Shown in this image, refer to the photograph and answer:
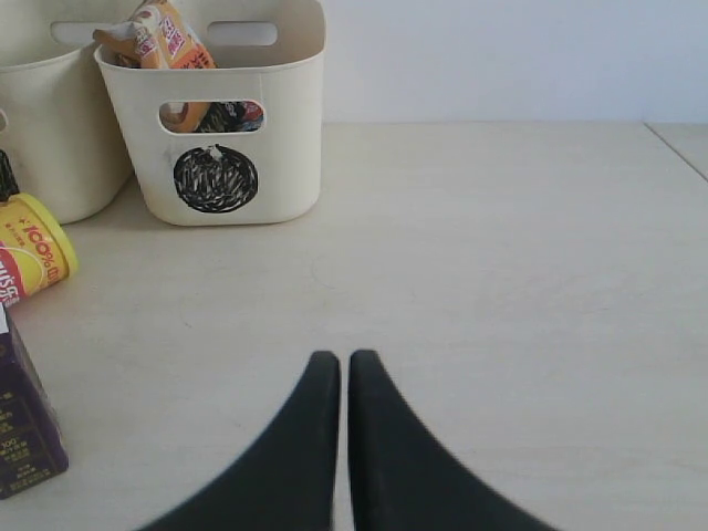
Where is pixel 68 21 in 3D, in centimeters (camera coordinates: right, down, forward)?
(-31.1, -24.2, 60.2)

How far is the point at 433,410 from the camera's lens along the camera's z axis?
32.4 centimetres

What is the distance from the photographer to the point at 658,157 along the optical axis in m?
0.59

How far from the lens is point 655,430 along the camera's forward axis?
31.4cm

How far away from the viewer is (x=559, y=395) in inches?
13.14

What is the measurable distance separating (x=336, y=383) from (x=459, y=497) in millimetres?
38

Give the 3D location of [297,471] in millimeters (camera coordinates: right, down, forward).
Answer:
(-7, 30, 72)

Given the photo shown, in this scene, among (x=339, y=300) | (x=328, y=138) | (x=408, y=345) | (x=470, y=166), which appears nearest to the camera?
(x=408, y=345)

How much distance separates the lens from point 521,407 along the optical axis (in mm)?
326

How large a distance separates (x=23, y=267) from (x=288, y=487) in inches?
14.69

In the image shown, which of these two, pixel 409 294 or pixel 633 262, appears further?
pixel 633 262

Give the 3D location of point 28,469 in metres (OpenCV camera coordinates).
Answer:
(-0.165, 0.116, 0.281)

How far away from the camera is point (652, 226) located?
1.589 feet

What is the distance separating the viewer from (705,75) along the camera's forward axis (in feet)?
2.08

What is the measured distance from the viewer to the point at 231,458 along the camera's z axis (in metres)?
0.30

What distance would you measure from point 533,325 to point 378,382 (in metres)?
0.31

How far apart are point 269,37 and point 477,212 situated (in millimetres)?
304

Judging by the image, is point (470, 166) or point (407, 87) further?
point (407, 87)

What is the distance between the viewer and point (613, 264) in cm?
44.0

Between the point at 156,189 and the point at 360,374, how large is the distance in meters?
0.40

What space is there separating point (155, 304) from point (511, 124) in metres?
0.47

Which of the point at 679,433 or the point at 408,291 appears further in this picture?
the point at 408,291

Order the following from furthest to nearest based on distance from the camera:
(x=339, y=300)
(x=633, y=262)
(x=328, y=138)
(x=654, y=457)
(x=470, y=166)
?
(x=328, y=138) > (x=470, y=166) > (x=633, y=262) > (x=339, y=300) > (x=654, y=457)
